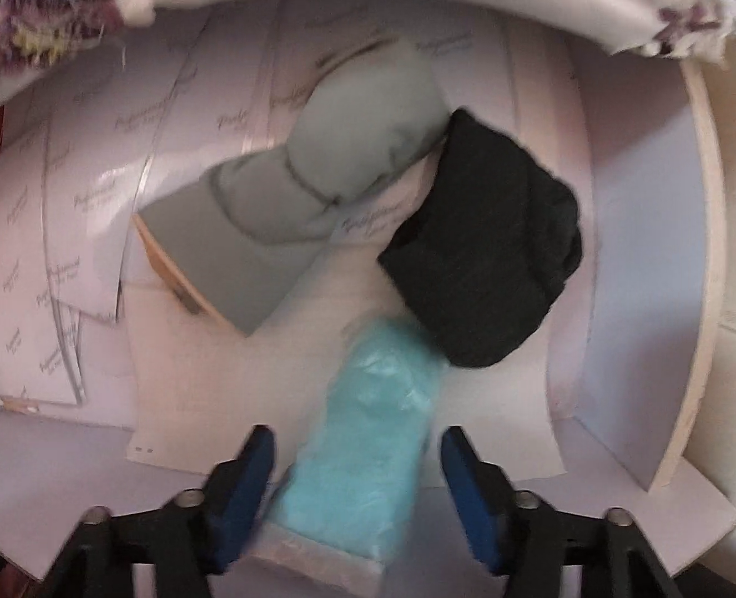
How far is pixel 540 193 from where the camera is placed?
0.419 feet

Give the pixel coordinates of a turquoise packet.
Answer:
[364,436]

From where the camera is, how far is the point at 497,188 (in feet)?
0.418

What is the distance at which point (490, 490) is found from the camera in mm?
74

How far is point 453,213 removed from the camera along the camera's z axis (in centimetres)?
12.8

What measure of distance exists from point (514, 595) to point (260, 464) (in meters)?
0.081

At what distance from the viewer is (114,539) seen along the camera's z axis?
0.168 ft

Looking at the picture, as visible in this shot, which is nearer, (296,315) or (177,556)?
(177,556)

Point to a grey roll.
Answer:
(315,187)

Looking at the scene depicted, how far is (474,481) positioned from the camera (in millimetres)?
79

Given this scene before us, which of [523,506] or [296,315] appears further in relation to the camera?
[296,315]

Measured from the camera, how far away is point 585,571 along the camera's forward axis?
0.052m

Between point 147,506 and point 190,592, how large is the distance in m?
0.100

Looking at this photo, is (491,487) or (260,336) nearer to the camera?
(491,487)

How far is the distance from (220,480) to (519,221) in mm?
141

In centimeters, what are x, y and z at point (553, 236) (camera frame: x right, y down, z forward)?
(7.8, -2.8, 12.7)

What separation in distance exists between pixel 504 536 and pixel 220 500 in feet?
0.234

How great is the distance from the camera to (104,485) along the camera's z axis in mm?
113

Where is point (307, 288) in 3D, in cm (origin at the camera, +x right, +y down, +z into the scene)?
(-2.7, -0.5, 14.8)
